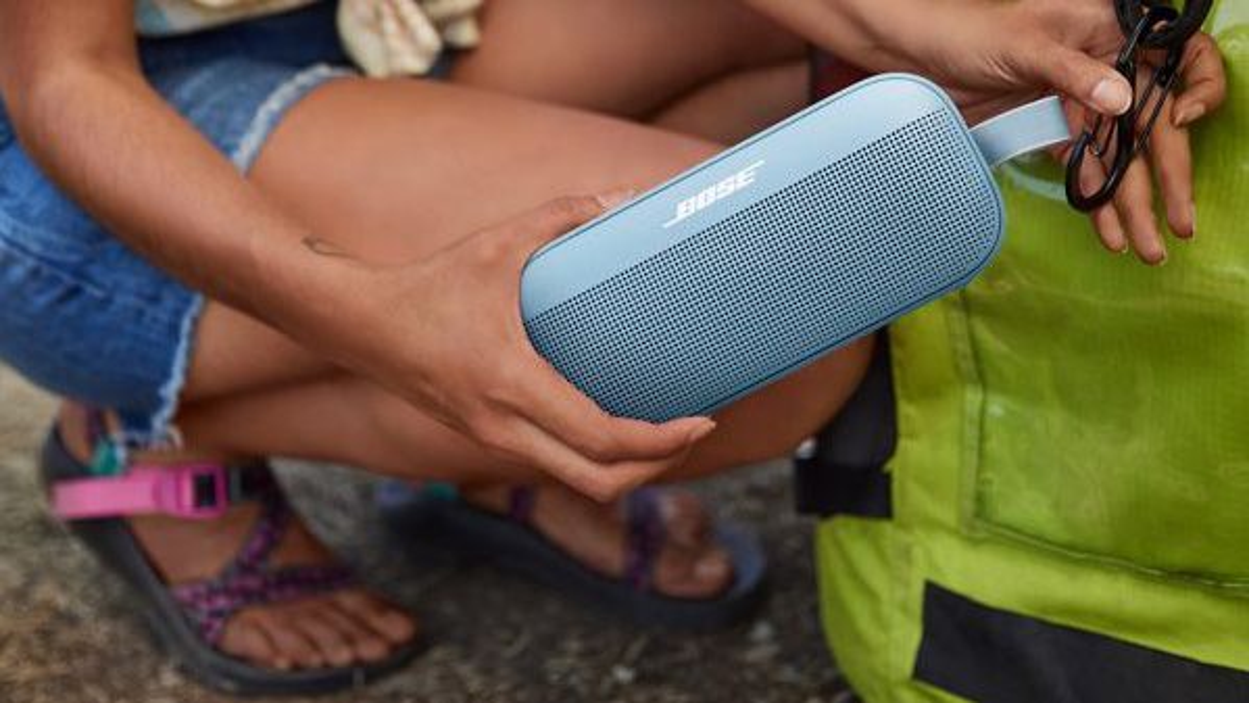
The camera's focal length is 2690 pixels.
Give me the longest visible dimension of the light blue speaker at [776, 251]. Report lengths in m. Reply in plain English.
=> Somewhere around 0.23 m.
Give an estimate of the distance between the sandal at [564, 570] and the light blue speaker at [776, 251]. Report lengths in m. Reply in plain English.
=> They're about 0.45 m apart.
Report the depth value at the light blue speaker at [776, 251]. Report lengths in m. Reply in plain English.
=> I'd estimate 1.07 m.
